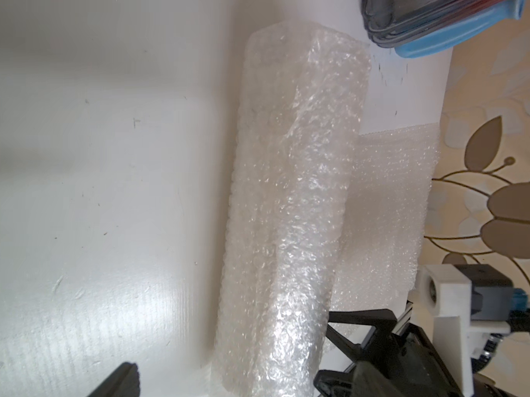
Is the bubble wrap near [307, 66] beyond where the jaws end up after a 30 cm advance along their pointing direction?
No.

Operator check: the bubble wrap near [307, 66] left or right of TCP?
Right.

Does pointing the jaws straight at the bubble wrap near [307, 66] require an upward or a downward shift in the gripper camera image?
Up.

